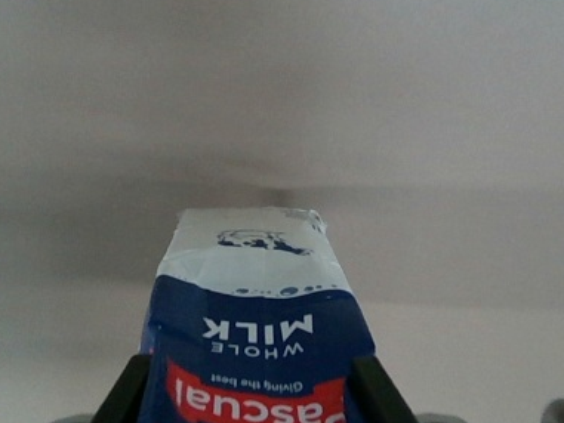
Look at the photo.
**Question:** Give me the difference in range between point column 468, row 391 and point column 181, row 420, the first being farther. [inches]
**Answer:** 11.4

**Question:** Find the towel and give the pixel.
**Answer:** not in this picture

**Question:** Can the camera see the milk right now?
**Answer:** yes

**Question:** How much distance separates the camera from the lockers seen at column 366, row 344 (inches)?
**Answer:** can't see any lockers

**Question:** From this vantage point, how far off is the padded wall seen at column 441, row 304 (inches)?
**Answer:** not in the image

**Question:** Along the viewing direction, how far away is point column 126, row 332 (inches)?
**Answer:** 15.5

